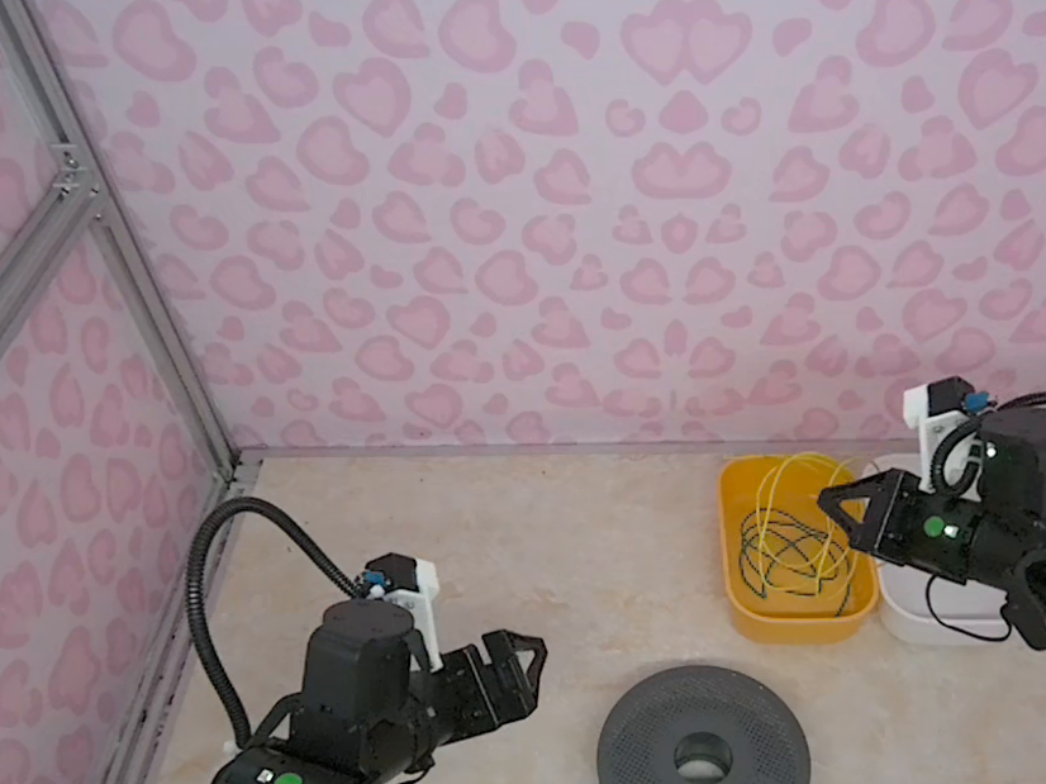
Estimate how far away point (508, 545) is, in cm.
114.1
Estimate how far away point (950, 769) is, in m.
0.95
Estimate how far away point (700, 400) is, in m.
1.21
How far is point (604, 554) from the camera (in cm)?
113.0
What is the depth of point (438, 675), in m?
0.69
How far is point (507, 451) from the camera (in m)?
1.26
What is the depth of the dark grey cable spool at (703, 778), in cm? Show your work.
Opposite edges: (593, 778), (813, 778)
True size ≈ 20.3 cm
Apparent size = 813 - 593 = 220 px
Focal length ≈ 950 px
Depth = focal length × true size / apparent size = 950 × 20.3 / 220 = 87.7 cm
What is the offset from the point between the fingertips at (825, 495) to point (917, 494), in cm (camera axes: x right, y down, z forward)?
5.0, 0.2, -9.1
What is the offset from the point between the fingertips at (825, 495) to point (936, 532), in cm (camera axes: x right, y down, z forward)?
5.7, 3.1, -11.4
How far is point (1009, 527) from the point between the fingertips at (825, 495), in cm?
18.0
